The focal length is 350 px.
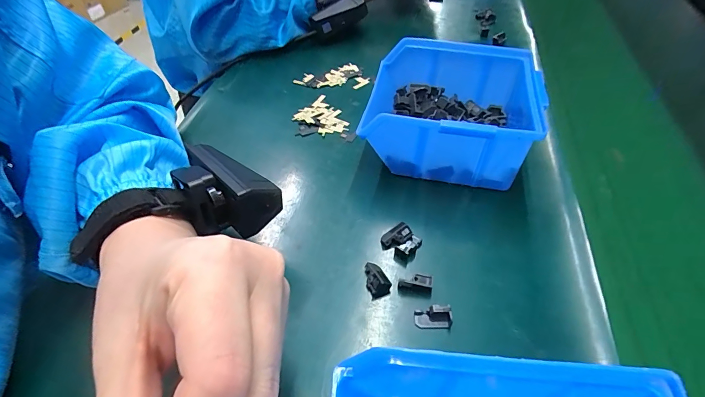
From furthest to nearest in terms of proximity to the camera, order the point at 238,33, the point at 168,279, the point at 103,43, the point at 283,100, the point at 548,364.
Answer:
the point at 238,33, the point at 283,100, the point at 103,43, the point at 548,364, the point at 168,279

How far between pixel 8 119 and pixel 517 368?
0.29 m

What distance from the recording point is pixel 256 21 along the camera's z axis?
416 millimetres

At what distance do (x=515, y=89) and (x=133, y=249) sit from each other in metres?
0.33

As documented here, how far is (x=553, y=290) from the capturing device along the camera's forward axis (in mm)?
226

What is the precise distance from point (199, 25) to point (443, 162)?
1.112 feet

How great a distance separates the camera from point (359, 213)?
27.6 centimetres

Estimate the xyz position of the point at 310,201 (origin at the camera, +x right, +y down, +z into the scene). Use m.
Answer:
(-0.034, 0.002, 0.287)

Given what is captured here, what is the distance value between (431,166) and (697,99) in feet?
3.87

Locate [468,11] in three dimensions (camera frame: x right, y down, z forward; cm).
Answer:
(17.5, -28.2, 53.5)

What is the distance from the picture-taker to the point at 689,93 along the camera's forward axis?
0.99m

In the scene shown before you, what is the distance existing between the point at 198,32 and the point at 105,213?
0.33 meters

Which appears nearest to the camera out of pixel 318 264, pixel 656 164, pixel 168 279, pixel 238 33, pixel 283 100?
pixel 168 279

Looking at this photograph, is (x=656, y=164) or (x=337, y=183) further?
(x=656, y=164)

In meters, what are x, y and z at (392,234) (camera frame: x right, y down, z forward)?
(0.029, 0.026, 0.254)

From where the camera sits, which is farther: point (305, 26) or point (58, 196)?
point (305, 26)

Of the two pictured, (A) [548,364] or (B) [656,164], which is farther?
(B) [656,164]

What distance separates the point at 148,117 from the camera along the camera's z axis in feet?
0.82

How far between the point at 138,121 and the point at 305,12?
279 millimetres

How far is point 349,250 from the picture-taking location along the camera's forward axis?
0.26 metres

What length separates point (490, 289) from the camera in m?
0.23

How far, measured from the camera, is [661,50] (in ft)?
3.10

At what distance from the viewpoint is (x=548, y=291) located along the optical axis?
0.23 metres
